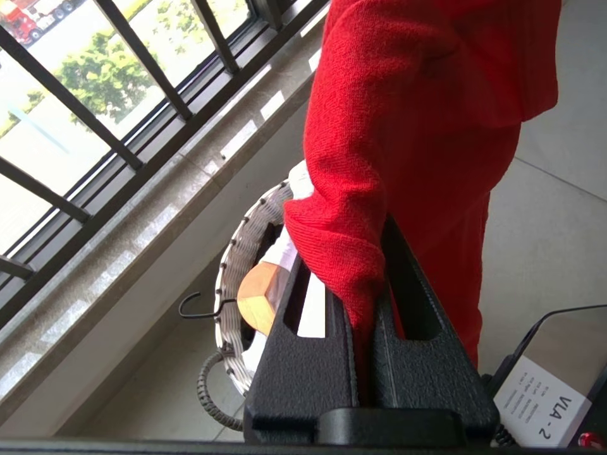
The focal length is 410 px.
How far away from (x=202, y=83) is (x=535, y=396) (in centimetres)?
76.7

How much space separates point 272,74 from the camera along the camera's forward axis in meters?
0.852

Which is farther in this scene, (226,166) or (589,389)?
(226,166)

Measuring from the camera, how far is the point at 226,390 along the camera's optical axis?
0.877m

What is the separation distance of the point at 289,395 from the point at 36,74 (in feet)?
2.105

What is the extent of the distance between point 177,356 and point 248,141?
50.9 cm

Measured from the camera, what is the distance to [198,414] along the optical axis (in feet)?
2.847

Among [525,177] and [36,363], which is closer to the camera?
[36,363]

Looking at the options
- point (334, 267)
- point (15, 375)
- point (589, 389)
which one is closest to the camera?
point (334, 267)

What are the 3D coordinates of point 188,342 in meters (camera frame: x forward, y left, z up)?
(0.937, 0.262, -0.264)

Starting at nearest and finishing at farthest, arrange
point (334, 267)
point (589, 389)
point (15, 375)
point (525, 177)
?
point (334, 267) < point (589, 389) < point (15, 375) < point (525, 177)

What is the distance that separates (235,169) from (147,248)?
0.219 meters

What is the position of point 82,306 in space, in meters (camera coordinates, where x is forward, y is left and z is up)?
(0.719, 0.385, -0.137)

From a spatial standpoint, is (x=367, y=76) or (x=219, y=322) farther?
(x=219, y=322)

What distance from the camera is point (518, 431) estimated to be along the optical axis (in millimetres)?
522

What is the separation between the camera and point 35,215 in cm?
71.1

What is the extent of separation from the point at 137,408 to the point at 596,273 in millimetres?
1013

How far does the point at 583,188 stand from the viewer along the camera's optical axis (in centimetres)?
89.1

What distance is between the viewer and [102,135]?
26.16 inches

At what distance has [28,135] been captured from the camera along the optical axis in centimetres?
62.5

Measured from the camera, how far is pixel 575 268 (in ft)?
2.705

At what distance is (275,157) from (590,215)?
692 millimetres

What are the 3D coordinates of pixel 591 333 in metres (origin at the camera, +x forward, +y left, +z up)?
(0.551, -0.399, -0.147)
